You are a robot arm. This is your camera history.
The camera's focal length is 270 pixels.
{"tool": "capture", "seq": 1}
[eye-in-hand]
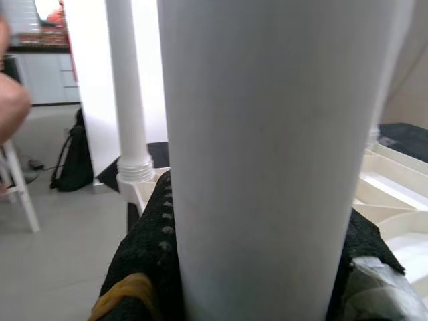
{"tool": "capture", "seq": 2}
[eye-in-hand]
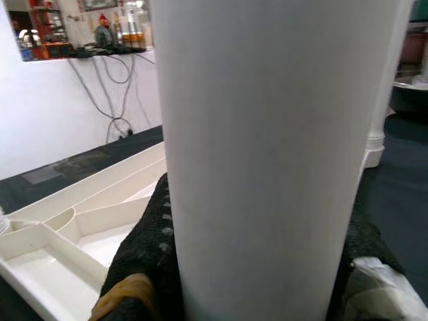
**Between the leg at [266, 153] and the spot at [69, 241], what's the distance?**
236 millimeters.

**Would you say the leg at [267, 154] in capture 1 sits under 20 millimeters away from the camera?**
No.

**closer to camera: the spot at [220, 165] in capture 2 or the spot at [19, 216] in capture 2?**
The spot at [220, 165] in capture 2.

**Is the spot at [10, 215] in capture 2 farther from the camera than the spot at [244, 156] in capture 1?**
Yes.

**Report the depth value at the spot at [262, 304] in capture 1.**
55 millimeters.

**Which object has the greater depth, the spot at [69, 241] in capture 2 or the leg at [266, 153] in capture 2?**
The spot at [69, 241] in capture 2.

